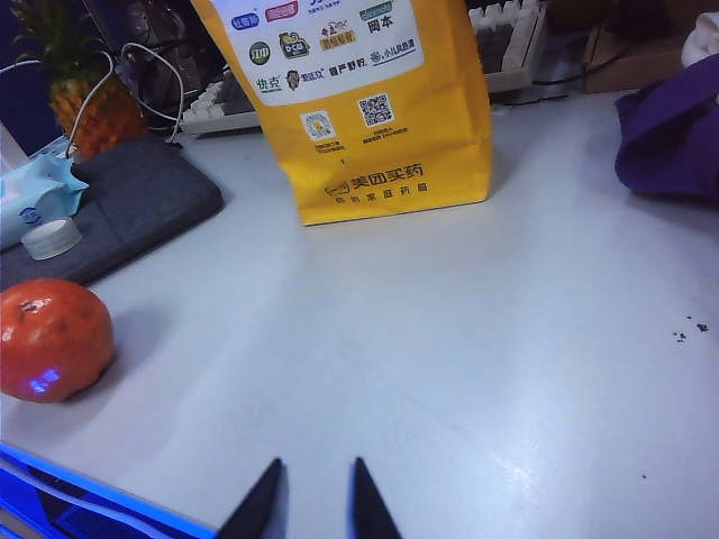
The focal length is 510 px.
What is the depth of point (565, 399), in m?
0.237
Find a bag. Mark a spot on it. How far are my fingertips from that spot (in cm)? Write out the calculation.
Where the fingertips would meet: pixel (318, 466), depth: about 9.6 cm
Bag: pixel (365, 90), depth: about 32.1 cm
Ahead = object depth - fingertip depth = 32.1 - 9.6 = 22.5 cm
Right of the fingertips: about 0.9 cm
Down from the fingertips: about -14.9 cm
Distance = sqrt(ahead^2 + right^2 + down^2) = sqrt(22.5^2 + 0.9^2 + (-14.9)^2) = 27.0 cm
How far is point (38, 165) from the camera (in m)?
0.573
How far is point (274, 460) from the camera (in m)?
0.256
